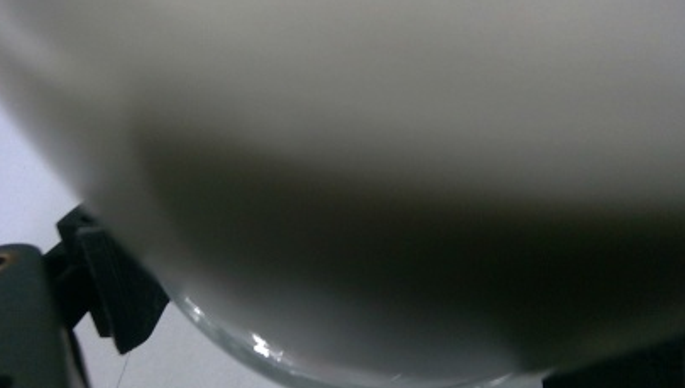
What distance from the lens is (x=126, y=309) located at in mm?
71

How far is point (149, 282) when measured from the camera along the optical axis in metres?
0.07

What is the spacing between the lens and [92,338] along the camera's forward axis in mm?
179

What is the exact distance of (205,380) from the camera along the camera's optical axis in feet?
0.57

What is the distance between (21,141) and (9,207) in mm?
47

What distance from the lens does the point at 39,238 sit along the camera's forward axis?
7.90 inches

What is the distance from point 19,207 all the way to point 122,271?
0.653ft

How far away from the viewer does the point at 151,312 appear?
7.5 cm

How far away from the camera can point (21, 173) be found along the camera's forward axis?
218mm

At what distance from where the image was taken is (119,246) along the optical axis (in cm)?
6.9

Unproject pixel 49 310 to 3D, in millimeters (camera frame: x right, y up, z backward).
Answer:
(-46, -18, -57)

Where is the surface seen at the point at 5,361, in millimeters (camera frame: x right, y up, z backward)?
(-45, -22, -49)

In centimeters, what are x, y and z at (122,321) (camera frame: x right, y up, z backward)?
(-4.3, -2.5, -7.1)

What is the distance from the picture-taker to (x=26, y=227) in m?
0.20
